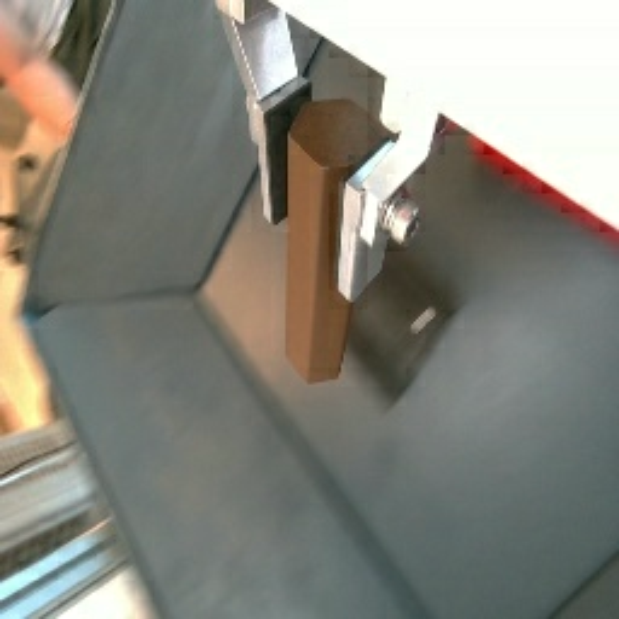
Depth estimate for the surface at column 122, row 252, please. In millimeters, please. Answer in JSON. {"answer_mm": 527}
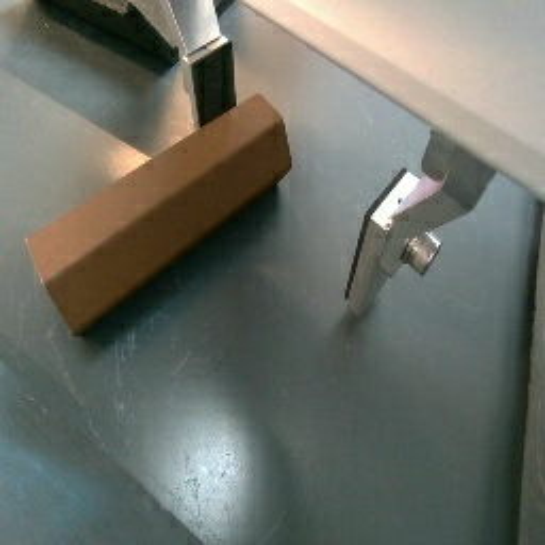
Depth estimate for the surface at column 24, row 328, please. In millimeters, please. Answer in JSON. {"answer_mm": 127}
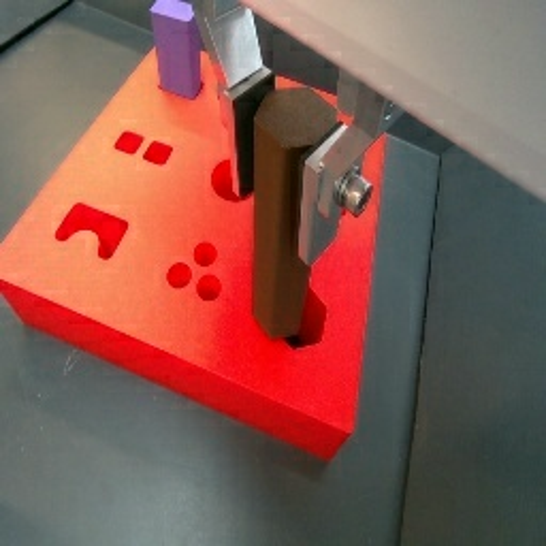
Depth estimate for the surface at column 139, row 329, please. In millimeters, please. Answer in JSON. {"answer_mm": 191}
